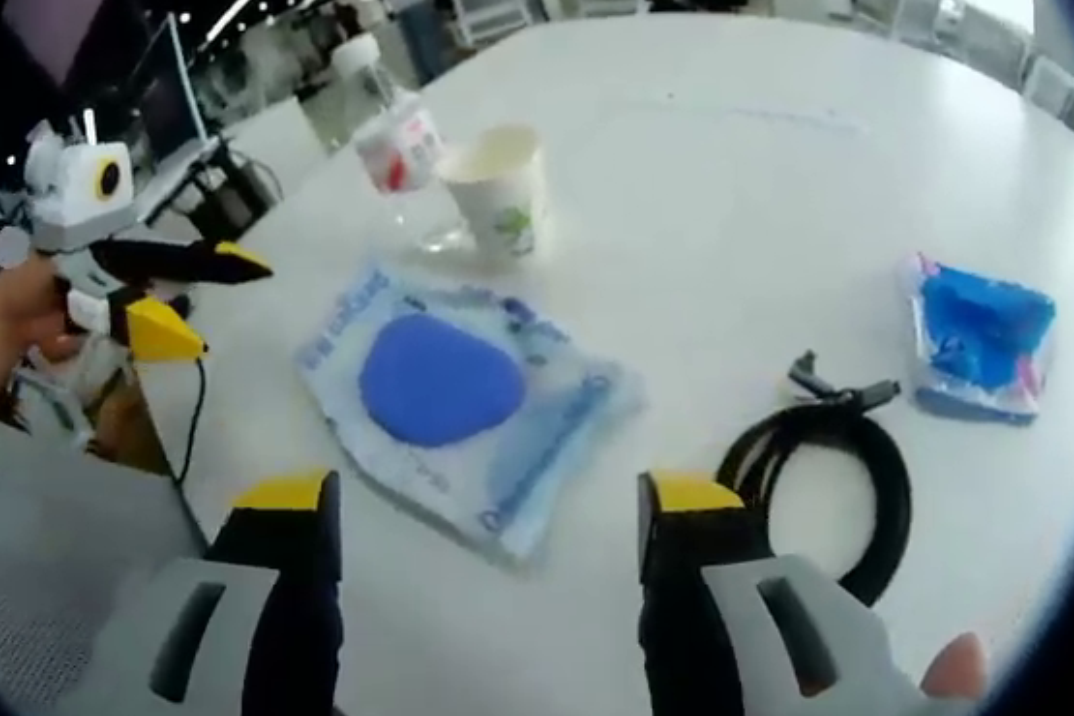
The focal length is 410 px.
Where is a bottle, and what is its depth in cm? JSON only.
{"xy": [391, 130], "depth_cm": 25.6}
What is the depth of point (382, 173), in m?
0.28
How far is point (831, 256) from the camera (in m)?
0.20
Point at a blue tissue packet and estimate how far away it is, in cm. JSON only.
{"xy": [490, 484], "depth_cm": 17.4}
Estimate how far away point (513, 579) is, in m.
0.15
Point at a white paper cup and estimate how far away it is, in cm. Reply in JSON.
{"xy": [496, 179], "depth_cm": 22.4}
